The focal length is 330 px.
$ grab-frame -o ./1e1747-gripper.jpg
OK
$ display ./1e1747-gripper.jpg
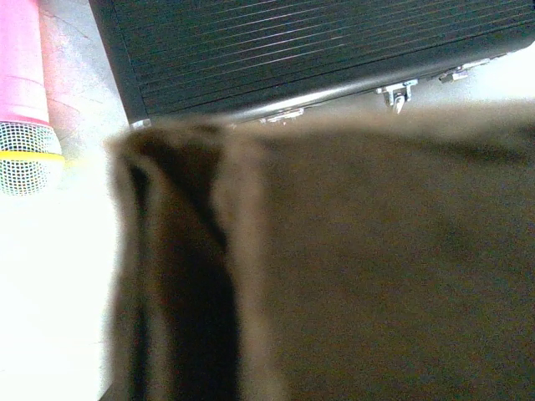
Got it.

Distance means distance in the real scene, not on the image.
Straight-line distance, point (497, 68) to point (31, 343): 46.7 cm.
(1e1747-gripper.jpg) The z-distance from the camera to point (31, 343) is 26.4 cm.
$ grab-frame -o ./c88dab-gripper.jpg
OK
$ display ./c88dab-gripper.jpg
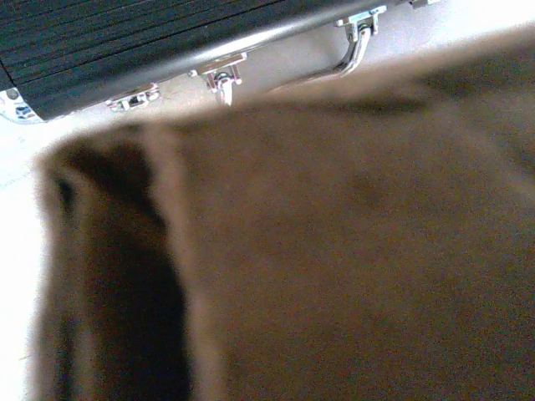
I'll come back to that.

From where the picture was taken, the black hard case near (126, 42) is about 13.6 cm away.
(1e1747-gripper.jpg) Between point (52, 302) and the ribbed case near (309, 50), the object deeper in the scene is point (52, 302).
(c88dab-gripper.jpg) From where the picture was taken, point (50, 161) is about 19.7 cm away.
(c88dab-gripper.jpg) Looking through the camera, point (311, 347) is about 7.4 cm away.
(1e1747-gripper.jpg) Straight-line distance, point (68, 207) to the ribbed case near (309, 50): 21.3 cm.
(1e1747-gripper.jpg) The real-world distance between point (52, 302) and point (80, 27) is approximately 21.6 cm.
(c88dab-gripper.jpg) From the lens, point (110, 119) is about 19.9 cm away.
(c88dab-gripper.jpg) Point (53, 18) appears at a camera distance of 12.6 cm.
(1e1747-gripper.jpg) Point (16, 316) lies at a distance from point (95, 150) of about 14.8 cm.
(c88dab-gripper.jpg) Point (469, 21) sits 25.6 cm from the camera.
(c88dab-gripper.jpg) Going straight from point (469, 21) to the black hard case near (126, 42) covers 26.3 cm.
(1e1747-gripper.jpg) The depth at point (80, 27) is 24.2 cm.
